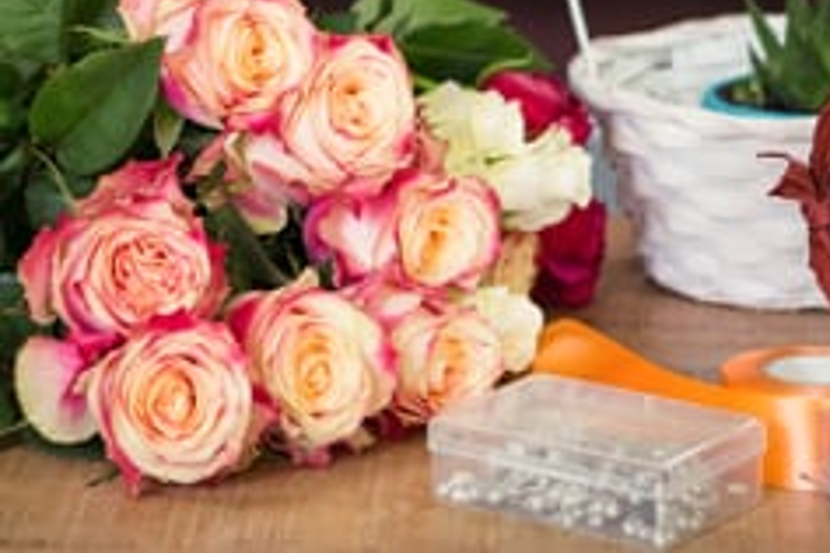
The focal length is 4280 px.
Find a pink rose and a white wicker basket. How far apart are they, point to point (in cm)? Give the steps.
Pink rose: at (124, 260), depth ≈ 123.5 cm
White wicker basket: at (698, 166), depth ≈ 139.5 cm
Offset across the image ≈ 16.0 cm
Depth offset = 139.5 − 123.5 = 16.0 cm
Straight-line distance = √(offset across the image² + depth offset²) = √(16.0² + 16.0²) = 22.6 cm
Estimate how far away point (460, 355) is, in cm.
127.7
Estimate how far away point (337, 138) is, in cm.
126.1
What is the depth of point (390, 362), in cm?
125.9
